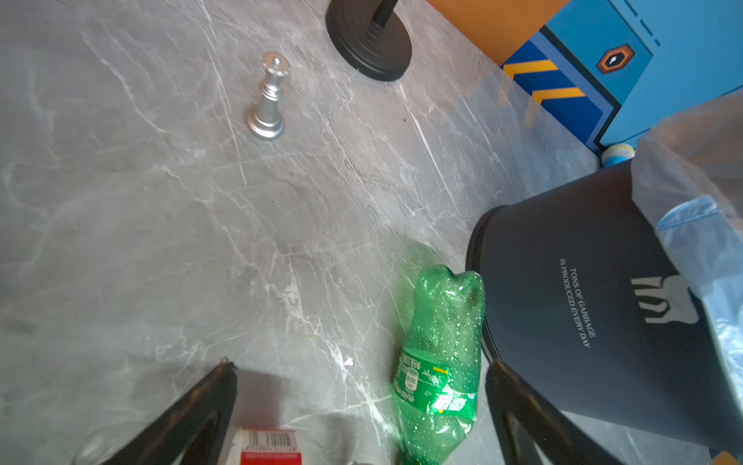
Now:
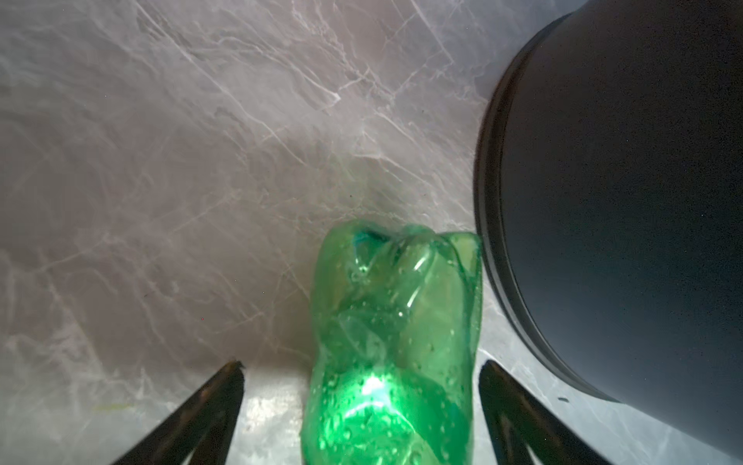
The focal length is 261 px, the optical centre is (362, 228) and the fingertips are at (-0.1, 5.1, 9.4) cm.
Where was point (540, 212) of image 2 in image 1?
[497, 283]
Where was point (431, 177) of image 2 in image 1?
[448, 260]
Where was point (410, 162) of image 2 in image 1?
[440, 251]
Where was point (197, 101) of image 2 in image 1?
[361, 199]
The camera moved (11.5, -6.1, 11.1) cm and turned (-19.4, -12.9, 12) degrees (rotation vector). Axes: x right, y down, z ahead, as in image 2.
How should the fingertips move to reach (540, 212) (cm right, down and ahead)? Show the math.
Same point in image 1: (497, 283)
Lens distortion: small, but non-square pixels can throw off triangulation
Depth ≈ 11.3 cm
Right of the camera = (x − centre x) × depth ÷ focal length = (540 − 362) × 11.3 ÷ 261 = 7.7 cm
Down from the camera = (y − centre y) × depth ÷ focal length = (212 − 228) × 11.3 ÷ 261 = -0.7 cm
Offset = (right, down, depth) − fingertips = (7.7, -0.7, 11.3) − (-0.1, 5.1, 9.4) = (7.8, -5.8, 1.9) cm
Between the fingers? no
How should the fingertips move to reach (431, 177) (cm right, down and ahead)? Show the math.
Same point in image 1: (448, 260)
Lens distortion: small
Without the rotation = (448, 260) rotated by (19.4, 12.9, -12) degrees = (519, 141)
Shift in x = 519 − 431 = 88 px
Pixels from centre = 519 − 362 = 157 px
Depth = (focal length × move right − pixels from centre × move ahead) ÷ shift = (261 × 11.5 − 157 × 11.1) ÷ 88 = (3001.5 − 1742.7) ÷ 88 = 1258.8 ÷ 88 = 14.3 cm
Right of the camera ≈ 3.8 cm
Down from the camera ≈ -2.6 cm
Offset = (right, down, depth) − fingertips = (3.8, -2.6, 14.3) − (-0.1, 5.1, 9.4) = (3.9, -7.7, 4.9) cm
Between the fingers? no
